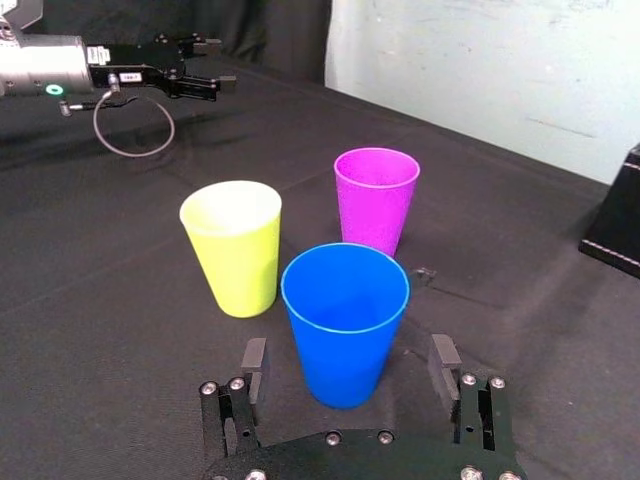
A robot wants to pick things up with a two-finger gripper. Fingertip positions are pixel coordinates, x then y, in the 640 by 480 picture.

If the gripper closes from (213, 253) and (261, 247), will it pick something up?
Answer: No

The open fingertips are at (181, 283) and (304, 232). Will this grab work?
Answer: Yes

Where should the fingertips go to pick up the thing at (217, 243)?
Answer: [[172, 253], [298, 233]]

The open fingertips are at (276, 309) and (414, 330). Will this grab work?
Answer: Yes

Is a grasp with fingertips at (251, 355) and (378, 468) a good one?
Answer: No

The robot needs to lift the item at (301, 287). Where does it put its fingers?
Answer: [[265, 316], [422, 326]]

